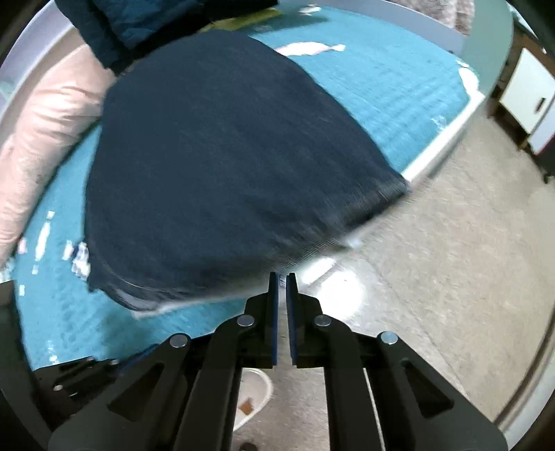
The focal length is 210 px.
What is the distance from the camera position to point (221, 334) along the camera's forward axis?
0.070 meters

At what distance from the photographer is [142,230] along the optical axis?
160mm

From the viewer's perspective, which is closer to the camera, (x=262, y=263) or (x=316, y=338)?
(x=316, y=338)

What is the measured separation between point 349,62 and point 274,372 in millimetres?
764

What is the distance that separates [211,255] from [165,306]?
0.064 meters

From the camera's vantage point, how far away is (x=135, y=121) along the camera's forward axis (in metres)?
0.194

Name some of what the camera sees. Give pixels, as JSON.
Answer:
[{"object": "dark blue quilted jacket", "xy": [156, 20]}, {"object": "pink pillow", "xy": [45, 120]}]

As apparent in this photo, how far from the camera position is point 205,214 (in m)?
0.157

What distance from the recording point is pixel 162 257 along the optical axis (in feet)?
0.507

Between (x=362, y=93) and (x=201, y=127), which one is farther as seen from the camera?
(x=362, y=93)

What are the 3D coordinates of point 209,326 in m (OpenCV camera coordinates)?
(-0.069, 0.101, 0.192)

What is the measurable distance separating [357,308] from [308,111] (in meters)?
0.584

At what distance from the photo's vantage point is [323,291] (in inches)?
24.33

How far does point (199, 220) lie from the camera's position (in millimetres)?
157

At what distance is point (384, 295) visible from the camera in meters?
0.584

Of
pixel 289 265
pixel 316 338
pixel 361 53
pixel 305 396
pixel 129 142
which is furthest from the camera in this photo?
pixel 305 396

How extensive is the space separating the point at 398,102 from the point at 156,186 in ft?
1.153

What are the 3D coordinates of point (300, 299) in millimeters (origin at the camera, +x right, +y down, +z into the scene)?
(11, 34, 97)
